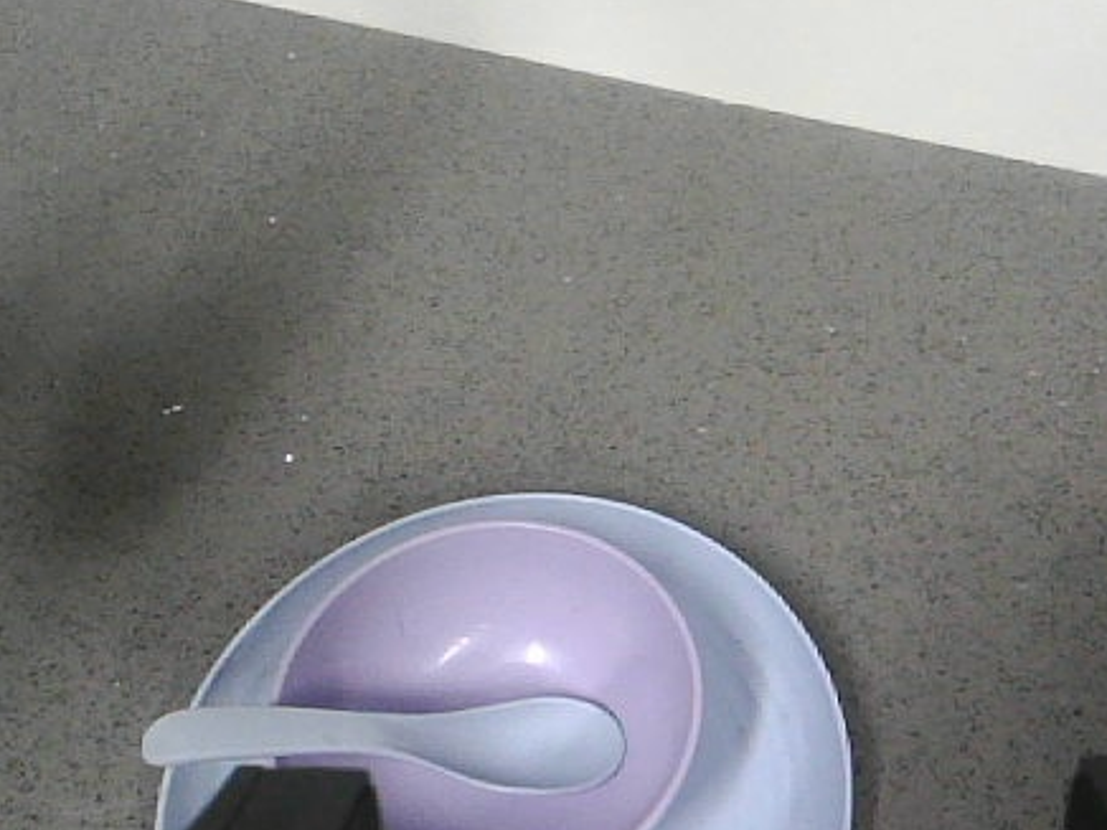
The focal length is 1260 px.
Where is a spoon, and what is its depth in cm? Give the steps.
Location: (544, 744)
Opposite edges: (143, 744), (623, 744)
Size in the image = 623 - 143 = 480 px
Real size ≈ 14.6 cm
Depth = focal length × real size / size in the image = 1260 × 14.6 / 480 = 38.3 cm
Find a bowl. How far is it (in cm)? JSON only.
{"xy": [483, 612], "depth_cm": 43.6}
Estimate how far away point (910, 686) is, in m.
0.454
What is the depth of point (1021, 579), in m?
0.482
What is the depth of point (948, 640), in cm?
46.6
